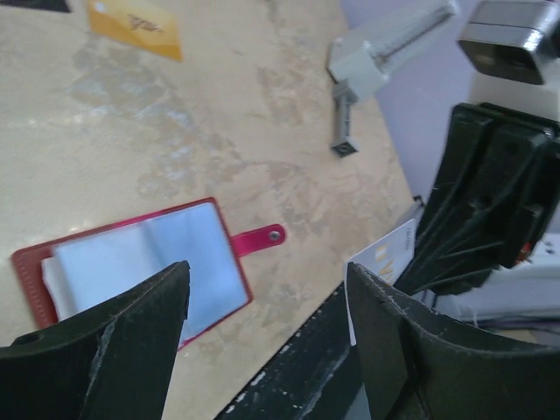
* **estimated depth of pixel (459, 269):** 23.4 cm
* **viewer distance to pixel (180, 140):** 30.6 cm
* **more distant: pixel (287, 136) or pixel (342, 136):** Pixel (342, 136)
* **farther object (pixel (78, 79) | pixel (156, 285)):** Pixel (78, 79)
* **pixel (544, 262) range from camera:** 41.6 cm
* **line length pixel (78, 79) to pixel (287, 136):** 24.3 cm
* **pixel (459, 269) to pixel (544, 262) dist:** 27.1 cm
